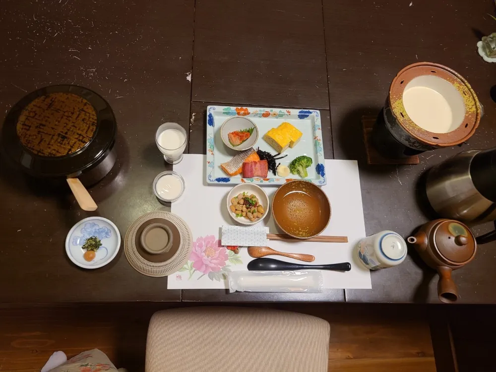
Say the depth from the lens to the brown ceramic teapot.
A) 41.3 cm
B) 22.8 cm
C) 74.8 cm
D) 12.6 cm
C
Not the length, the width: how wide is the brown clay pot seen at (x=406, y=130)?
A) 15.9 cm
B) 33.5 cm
A
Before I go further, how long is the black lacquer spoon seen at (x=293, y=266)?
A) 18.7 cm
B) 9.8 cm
A
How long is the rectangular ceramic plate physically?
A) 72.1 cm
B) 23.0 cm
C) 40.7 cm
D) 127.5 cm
B
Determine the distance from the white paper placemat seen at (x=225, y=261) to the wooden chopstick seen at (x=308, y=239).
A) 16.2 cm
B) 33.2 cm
A
